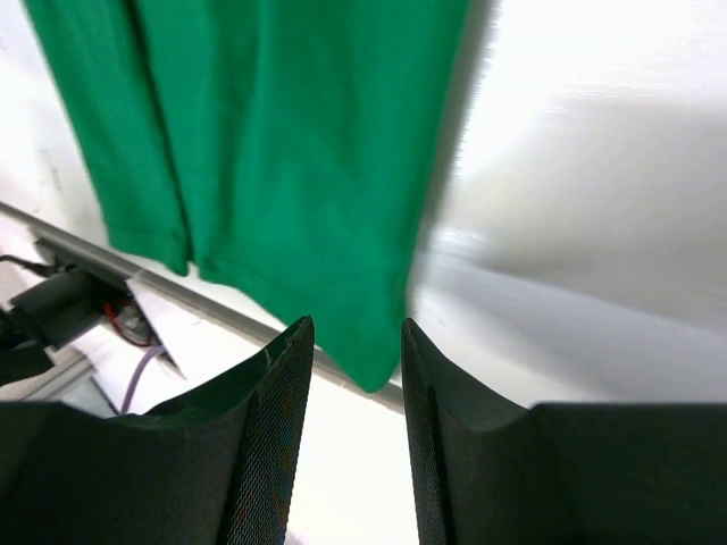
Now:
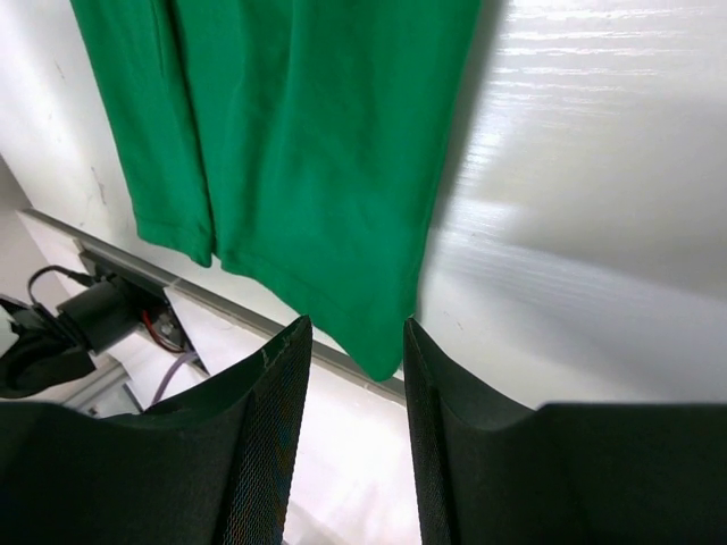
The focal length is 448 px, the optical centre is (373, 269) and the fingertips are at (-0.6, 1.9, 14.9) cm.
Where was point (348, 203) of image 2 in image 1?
[329, 207]
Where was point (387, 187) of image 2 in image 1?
[372, 189]
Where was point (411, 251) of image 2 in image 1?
[398, 256]
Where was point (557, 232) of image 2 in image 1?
[546, 249]
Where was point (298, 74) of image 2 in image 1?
[269, 65]
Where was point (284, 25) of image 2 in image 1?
[251, 12]
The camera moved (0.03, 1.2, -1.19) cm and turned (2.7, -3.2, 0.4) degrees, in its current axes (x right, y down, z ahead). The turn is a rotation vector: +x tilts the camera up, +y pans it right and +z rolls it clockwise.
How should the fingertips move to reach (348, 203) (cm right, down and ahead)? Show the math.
In image 1: (329, 207)
Lens distortion: small
With the camera's turn undone = (329, 207) rotated by (-2.7, 3.2, -0.4) degrees = (354, 229)
Shift in y = 229 − 203 = 26 px
Pixels from centre = 229 − 269 = -40 px
Depth = (focal length × move down − pixels from centre × move ahead) ÷ shift = (448 × 1.2 − (-40) × (-1.19)) ÷ 26 = (537.6 − 47.6) ÷ 26 = 490 ÷ 26 = 18.8 cm
Right of the camera = (x − centre x) × depth ÷ focal length = (348 − 373) × 18.8 ÷ 448 = -1.0 cm
Down from the camera = (y − centre y) × depth ÷ focal length = (203 − 269) × 18.8 ÷ 448 = -2.8 cm
From the fingertips = (right, down, depth) − fingertips = (-1.0, -2.8, 18.8) − (-0.6, 1.9, 14.9) = (-0.4, -4.7, 3.9) cm
Between the fingers? no
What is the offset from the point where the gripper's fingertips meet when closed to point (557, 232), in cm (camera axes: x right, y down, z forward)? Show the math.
In image 1: (546, 249)
Lens distortion: small
With the camera's turn undone = (546, 249) rotated by (-2.7, 3.2, -0.4) degrees = (575, 269)
Shift in y = 269 − 232 = 37 px
Pixels from centre = 269 − 269 = 0 px
Depth = (focal length × move down − pixels from centre × move ahead) ÷ shift = (448 × 1.2 − 0 × (-1.19)) ÷ 37 = (537.6 − 0) ÷ 37 = 537.6 ÷ 37 = 14.5 cm
Right of the camera = (x − centre x) × depth ÷ focal length = (557 − 373) × 14.5 ÷ 448 = 6.0 cm
Down from the camera = (y − centre y) × depth ÷ focal length = (232 − 269) × 14.5 ÷ 448 = -1.2 cm
From the fingertips = (right, down, depth) − fingertips = (6.0, -1.2, 14.5) − (-0.6, 1.9, 14.9) = (6.6, -3.1, -0.4) cm
Between the fingers? no
